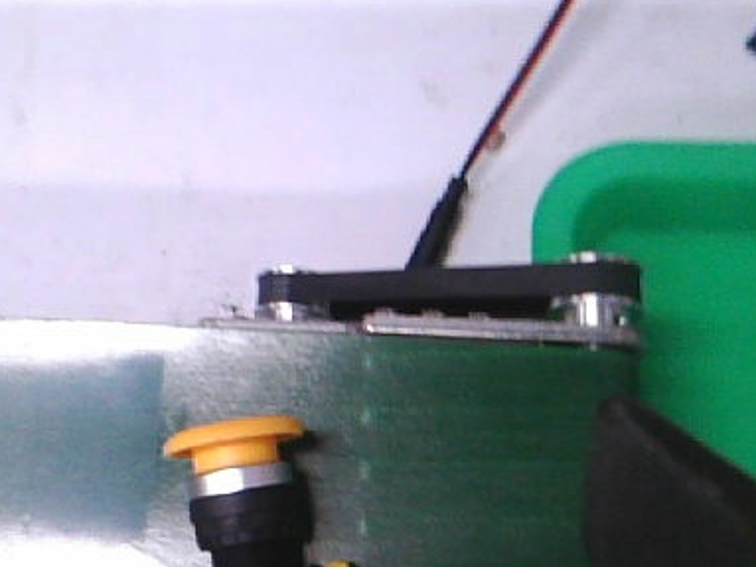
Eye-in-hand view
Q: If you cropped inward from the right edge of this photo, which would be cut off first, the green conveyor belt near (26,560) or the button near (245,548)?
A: the button
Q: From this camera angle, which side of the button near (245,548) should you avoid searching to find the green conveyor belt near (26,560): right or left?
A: right
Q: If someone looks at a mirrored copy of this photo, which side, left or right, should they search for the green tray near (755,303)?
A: left
